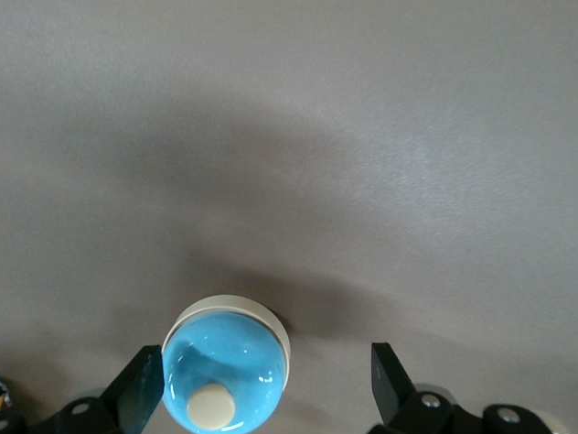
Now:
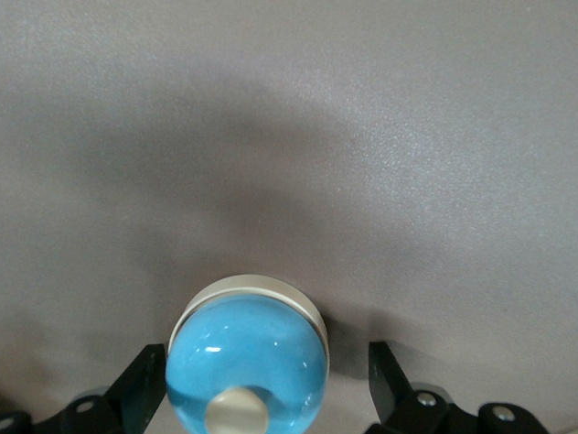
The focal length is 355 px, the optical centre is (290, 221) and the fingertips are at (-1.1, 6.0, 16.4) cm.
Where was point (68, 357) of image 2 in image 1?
[84, 357]
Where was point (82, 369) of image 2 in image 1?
[97, 365]
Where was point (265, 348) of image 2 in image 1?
[234, 354]
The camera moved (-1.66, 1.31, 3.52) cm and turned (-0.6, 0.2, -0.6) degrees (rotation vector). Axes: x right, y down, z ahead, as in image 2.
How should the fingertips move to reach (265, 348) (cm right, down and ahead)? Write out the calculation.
In image 1: (234, 354)
Lens distortion: small
Without the rotation = (234, 354) rotated by (0.6, -0.2, 0.6) degrees = (232, 349)
Parallax in x = 232 - 265 = -33 px
Pixels from centre = 232 - 290 = -58 px
Depth = (focal length * move right - pixels from centre * move ahead) / parallax = (355 * (-1.66) - (-58) * 3.52) / (-33) = (-589.3 - (-204.16)) / (-33) = -385.14 / (-33) = 11.7 cm
Right of the camera = (x - centre x) * depth / focal length = (265 - 290) * 11.7 / 355 = -0.8 cm
Down from the camera = (y - centre y) * depth / focal length = (348 - 221) * 11.7 / 355 = 4.2 cm
From the fingertips = (right, down, depth) - fingertips = (-0.8, 4.2, 11.7) - (-1.1, 6.0, 16.4) = (0.3, -1.8, -4.7) cm
Is that point where the fingertips would close? no
